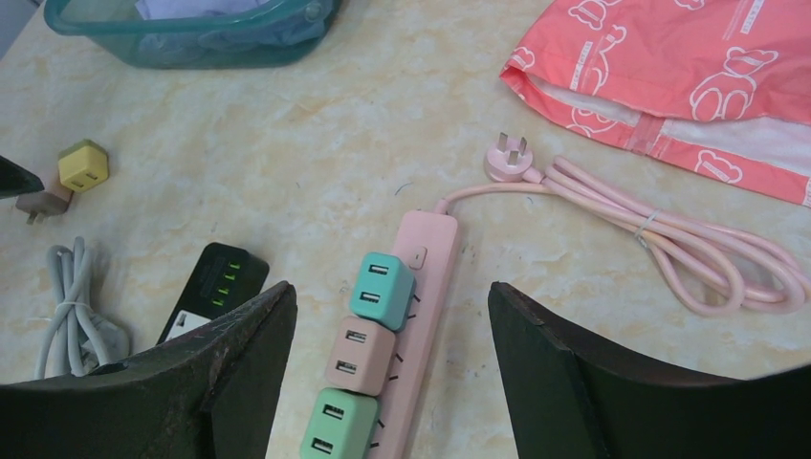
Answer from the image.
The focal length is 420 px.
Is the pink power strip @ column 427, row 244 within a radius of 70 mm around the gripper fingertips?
no

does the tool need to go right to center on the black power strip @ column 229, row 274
no

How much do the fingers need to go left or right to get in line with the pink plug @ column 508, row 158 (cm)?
My estimate is 8.6 cm to the right.

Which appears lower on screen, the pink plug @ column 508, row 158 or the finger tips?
In the picture, the finger tips appear lower than the pink plug @ column 508, row 158.

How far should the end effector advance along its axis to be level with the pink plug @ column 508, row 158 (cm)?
It's 17.7 cm.

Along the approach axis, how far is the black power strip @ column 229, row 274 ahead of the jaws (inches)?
The black power strip @ column 229, row 274: 4.3 in.

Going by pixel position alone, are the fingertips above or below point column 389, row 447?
The fingertips appear above point column 389, row 447 in the frame.

